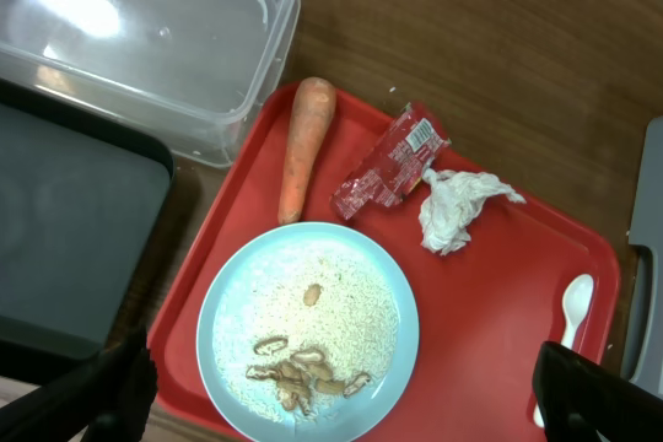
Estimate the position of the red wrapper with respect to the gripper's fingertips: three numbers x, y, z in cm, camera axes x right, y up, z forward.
3.6, 7.1, 25.8

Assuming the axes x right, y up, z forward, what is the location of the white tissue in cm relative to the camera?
10.8, 3.0, 36.6

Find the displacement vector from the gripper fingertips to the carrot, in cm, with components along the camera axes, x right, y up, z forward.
-2.4, 13.8, 23.5

